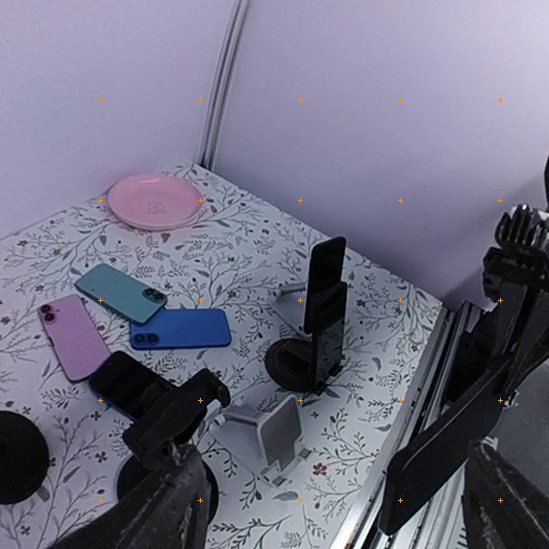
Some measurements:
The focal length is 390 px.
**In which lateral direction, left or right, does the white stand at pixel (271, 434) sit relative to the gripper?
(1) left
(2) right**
(1) left

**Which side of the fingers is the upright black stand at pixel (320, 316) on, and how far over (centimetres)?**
1.6 cm to the left.

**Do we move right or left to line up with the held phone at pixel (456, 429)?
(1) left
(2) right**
(2) right

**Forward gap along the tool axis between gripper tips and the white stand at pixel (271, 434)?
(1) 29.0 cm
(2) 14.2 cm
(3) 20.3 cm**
(3) 20.3 cm

